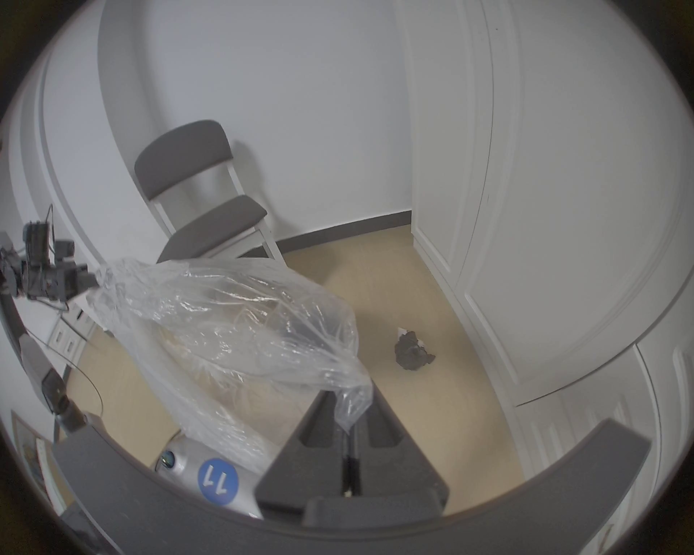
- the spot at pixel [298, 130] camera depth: 0.658m
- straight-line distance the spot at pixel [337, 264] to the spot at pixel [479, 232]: 0.659m
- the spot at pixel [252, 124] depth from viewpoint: 0.600m
